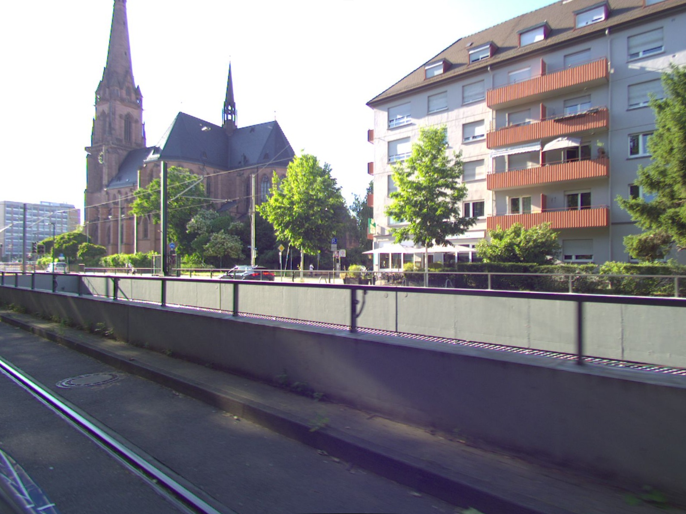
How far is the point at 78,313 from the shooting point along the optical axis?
8.97 m

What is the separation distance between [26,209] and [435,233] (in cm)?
4438

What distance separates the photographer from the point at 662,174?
1960 centimetres

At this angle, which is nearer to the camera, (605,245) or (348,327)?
(348,327)

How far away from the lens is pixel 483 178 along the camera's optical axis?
3087cm

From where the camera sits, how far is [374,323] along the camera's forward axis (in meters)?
13.7

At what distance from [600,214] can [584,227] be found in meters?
1.62

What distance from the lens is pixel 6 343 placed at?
8323 millimetres

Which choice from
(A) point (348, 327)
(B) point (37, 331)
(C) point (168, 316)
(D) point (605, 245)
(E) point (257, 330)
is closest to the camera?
(B) point (37, 331)

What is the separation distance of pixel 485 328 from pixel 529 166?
21.2 metres

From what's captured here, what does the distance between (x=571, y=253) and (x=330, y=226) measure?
15621mm

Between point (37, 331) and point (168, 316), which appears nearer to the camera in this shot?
point (37, 331)

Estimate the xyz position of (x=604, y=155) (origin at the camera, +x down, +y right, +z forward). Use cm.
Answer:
(-597, 1581, 2552)

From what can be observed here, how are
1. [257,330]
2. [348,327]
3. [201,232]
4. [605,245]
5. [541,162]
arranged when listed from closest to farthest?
1. [348,327]
2. [257,330]
3. [605,245]
4. [541,162]
5. [201,232]

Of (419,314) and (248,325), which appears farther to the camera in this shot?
(248,325)

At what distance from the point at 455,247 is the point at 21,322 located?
2349cm

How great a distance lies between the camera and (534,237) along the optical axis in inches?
938

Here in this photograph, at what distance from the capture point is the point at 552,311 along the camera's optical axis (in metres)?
10.1

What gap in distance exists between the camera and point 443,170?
75.3 feet

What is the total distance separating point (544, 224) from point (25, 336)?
2673 cm

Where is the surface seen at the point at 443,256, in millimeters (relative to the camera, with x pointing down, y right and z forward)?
(-59, 7881, 33193)

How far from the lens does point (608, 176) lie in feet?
83.9

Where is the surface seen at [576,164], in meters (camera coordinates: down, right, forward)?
(-5.49, 14.23, 25.77)
